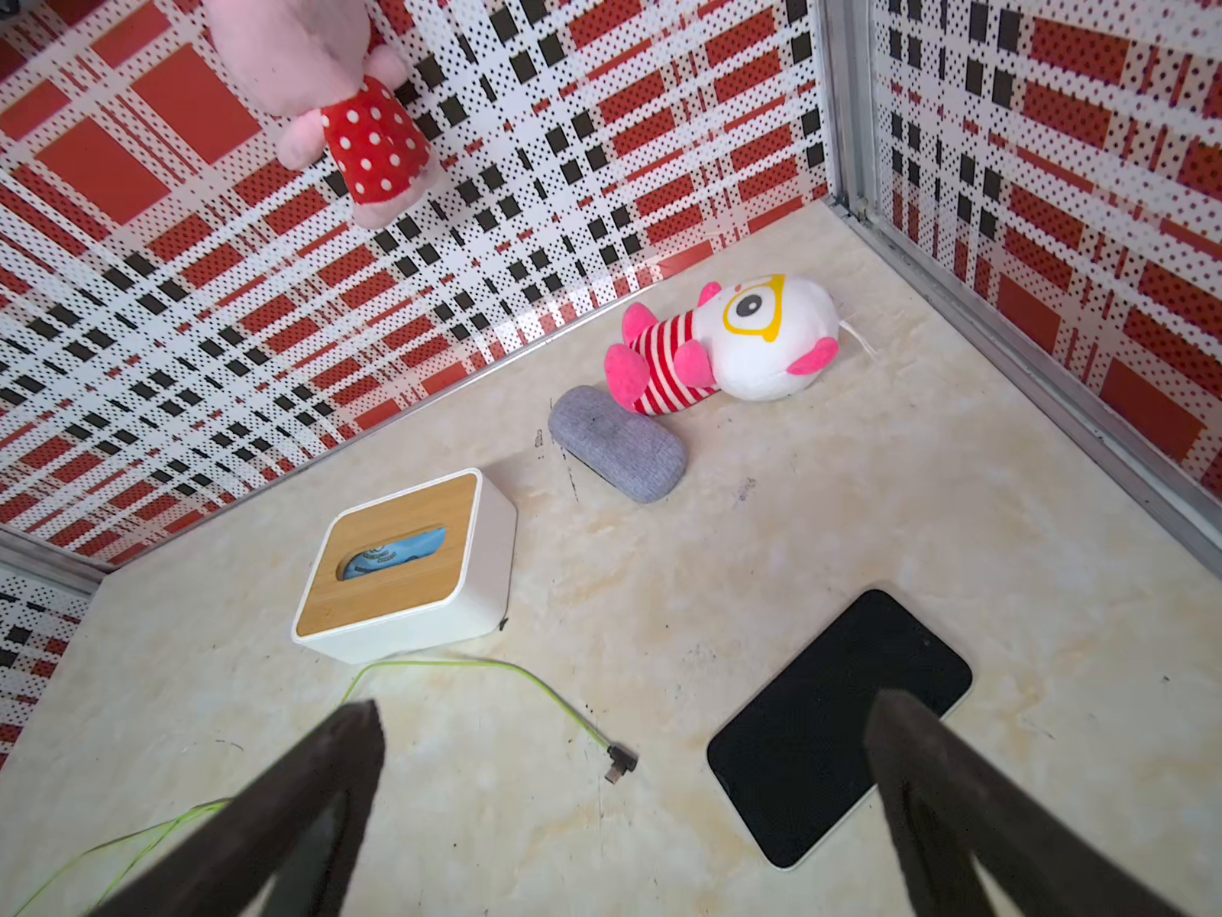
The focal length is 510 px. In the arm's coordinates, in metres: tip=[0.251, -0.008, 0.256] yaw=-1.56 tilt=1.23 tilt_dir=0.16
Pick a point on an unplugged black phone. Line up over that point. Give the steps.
Unplugged black phone: pixel (790, 762)
Spot straight below the gripper: (809, 879)
Error right in the image: about 0.002 m
Error up in the image: about 0.049 m
Image right, in the arm's axes = (cos(yaw), sin(yaw)) = (cos(-1.56), sin(-1.56)) = (0.011, -1.000)
Image up, in the arm's axes = (-sin(yaw), cos(yaw)) = (1.000, 0.011)
Move = error right * image right + error up * image up = 0.002 * (0.011, -1.000) + 0.049 * (1.000, 0.011) = (0.049, -0.001) m
New position = tip + move = (0.251, -0.008) + (0.049, -0.001) = (0.300, -0.009) m
Distance to move = sqrt(0.049^2 + (-0.001)^2) = 0.049 m
Lined up before moving (within 0.02 m)? 0.049 >= 0.02, so no
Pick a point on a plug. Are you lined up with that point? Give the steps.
Plug: pixel (622, 756)
Spot straight below the gripper: (809, 879)
Error right in the image: about -0.102 m
Error up in the image: about 0.061 m
Image right, in the arm's axes = (cos(yaw), sin(yaw)) = (cos(-1.56), sin(-1.56)) = (0.011, -1.000)
Image up, in the arm's axes = (-sin(yaw), cos(yaw)) = (1.000, 0.011)
Move = error right * image right + error up * image up = -0.102 * (0.011, -1.000) + 0.061 * (1.000, 0.011) = (0.060, 0.103) m
New position = tip + move = (0.251, -0.008) + (0.060, 0.103) = (0.311, 0.095) m
Distance to move = sqrt(0.060^2 + 0.103^2) = 0.119 m
Lined up (within 0.02 m)? 0.119 >= 0.02, so no
